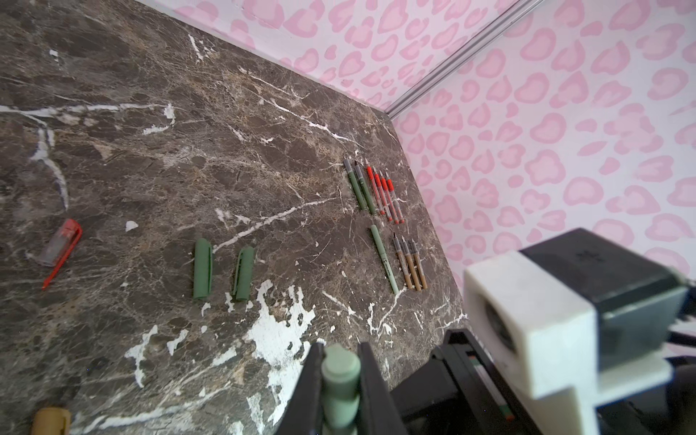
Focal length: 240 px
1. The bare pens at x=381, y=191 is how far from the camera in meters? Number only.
0.60
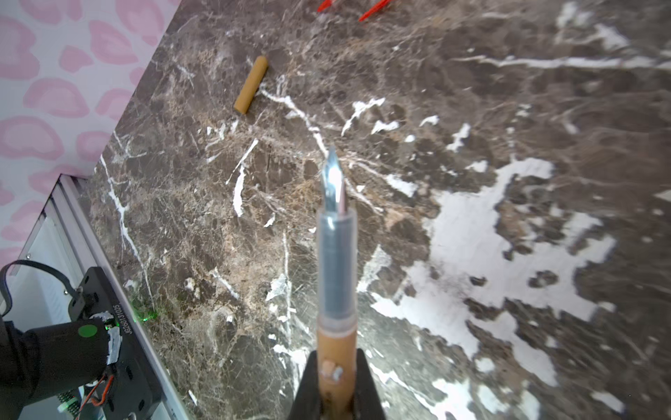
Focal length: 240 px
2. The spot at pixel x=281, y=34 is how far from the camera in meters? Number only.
0.26
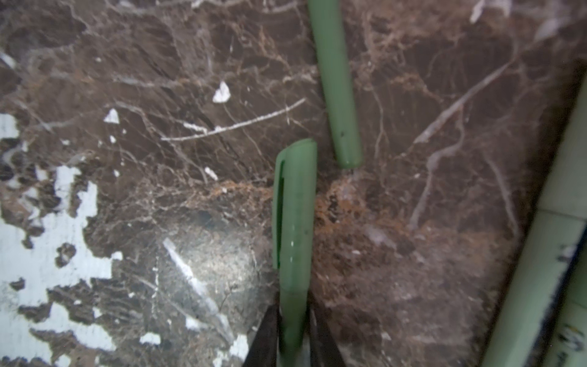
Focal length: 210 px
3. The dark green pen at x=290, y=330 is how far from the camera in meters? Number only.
0.09
